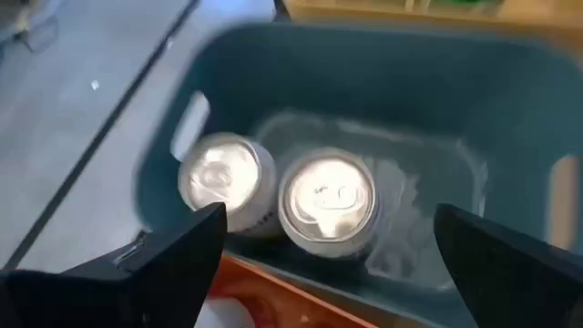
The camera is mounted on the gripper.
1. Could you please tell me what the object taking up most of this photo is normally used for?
Storing or carrying things
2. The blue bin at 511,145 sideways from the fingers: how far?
right by 16.4 cm
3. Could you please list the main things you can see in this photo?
Two cans, a teal bin, black gripper fingers
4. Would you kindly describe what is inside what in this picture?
Two metal-topped cans are standing side by side inside a dark teal bin.
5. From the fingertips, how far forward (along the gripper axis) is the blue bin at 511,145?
13.0 cm
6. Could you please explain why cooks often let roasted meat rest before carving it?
Resting helps the meat hold on to its juices when it is cut.
